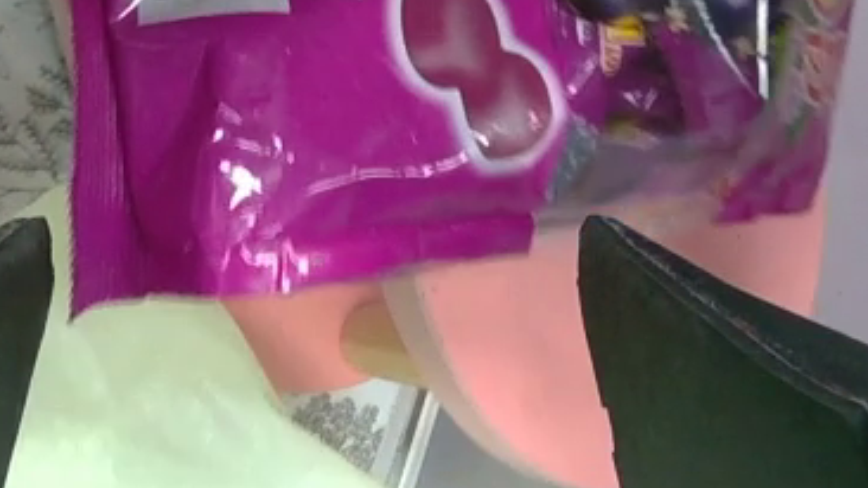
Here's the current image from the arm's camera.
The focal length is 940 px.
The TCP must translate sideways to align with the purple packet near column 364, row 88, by 8 millimetres to the right.
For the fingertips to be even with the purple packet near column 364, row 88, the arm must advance 12 millimetres.
